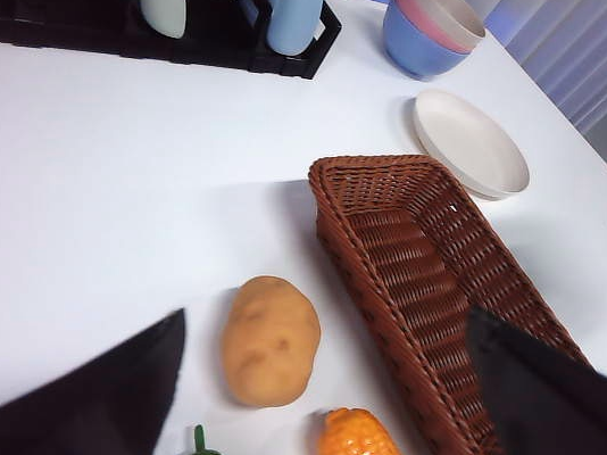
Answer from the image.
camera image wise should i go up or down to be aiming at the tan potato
down
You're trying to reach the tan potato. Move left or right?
left
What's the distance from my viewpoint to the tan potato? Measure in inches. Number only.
12.5
